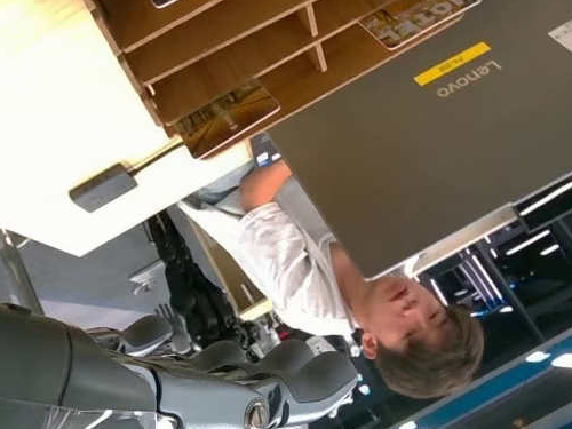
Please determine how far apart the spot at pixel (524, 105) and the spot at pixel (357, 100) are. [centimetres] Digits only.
13.5
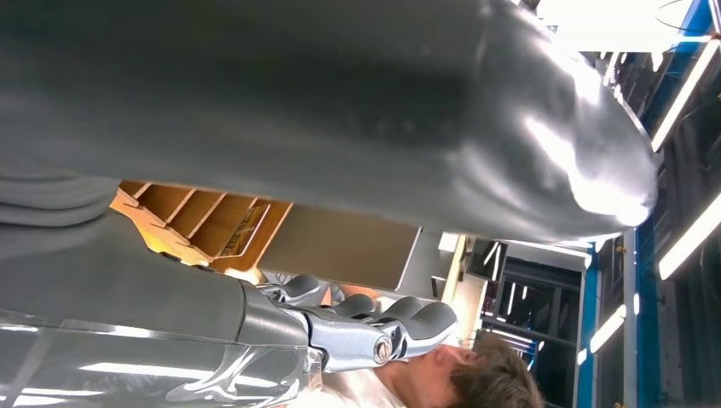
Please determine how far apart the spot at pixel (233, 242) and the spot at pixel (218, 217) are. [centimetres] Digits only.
3.8
